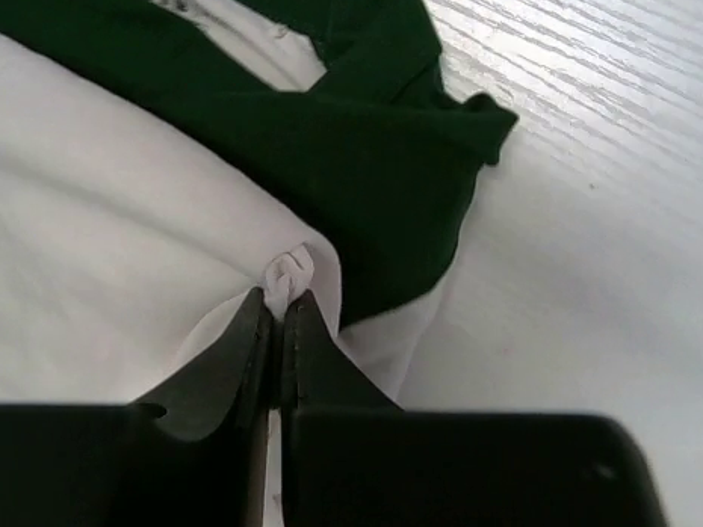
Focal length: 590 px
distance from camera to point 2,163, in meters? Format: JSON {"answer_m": 0.193}
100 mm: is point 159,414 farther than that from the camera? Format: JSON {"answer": false}
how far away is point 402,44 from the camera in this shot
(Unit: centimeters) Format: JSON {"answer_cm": 20.2}
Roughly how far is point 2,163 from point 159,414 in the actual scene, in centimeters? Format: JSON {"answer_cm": 16.5}
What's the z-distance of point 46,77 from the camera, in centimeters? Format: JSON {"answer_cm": 18.8}
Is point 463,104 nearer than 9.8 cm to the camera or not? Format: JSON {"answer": false}
